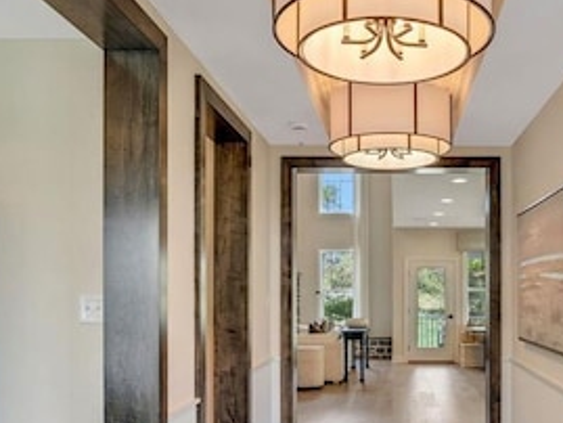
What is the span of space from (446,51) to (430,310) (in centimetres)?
1089

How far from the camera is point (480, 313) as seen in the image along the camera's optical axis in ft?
38.0

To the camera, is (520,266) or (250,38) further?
(520,266)

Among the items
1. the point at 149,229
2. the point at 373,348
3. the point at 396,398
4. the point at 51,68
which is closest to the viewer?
the point at 149,229

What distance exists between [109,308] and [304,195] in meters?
9.33

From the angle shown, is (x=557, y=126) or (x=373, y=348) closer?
(x=557, y=126)

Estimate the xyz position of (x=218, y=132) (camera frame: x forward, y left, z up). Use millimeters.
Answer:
(3722, 331, 432)

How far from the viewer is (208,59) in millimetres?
2982

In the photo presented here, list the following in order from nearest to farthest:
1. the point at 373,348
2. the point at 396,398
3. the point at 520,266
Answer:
the point at 520,266, the point at 396,398, the point at 373,348

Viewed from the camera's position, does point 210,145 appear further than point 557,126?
Yes

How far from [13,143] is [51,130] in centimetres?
17

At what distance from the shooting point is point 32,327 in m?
2.76

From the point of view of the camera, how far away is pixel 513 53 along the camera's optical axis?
2.64 meters

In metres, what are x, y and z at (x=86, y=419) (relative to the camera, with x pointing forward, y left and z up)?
(2.66, 0.81, -0.90)

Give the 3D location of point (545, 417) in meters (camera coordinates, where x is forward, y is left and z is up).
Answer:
(3.16, -1.52, -1.19)

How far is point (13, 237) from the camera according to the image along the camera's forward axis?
9.30 ft

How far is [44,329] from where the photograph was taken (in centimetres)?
275

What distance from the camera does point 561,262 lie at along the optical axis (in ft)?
9.41

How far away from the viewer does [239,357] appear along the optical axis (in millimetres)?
3838

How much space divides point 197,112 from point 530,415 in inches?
105

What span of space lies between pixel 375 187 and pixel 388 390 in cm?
588

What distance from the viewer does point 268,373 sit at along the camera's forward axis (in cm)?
442

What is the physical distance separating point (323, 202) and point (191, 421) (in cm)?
956
